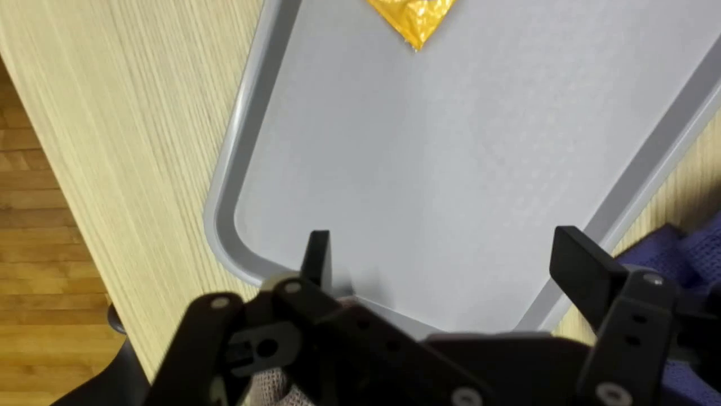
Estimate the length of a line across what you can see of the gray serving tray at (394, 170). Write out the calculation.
True size ≈ 33.2 cm
Opposite edges: (216, 168), (672, 168)
Size in pixels = 672 - 216 = 456 px
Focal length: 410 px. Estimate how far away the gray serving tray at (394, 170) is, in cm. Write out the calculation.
Distance = focal length × true size / size in pixels = 410 × 33.2 / 456 = 29.9 cm
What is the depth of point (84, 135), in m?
0.335
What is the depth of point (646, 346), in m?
0.081
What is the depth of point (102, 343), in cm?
138.8
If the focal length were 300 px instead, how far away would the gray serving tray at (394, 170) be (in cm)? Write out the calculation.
Distance = focal length × true size / size in pixels = 300 × 33.2 / 456 = 21.8 cm
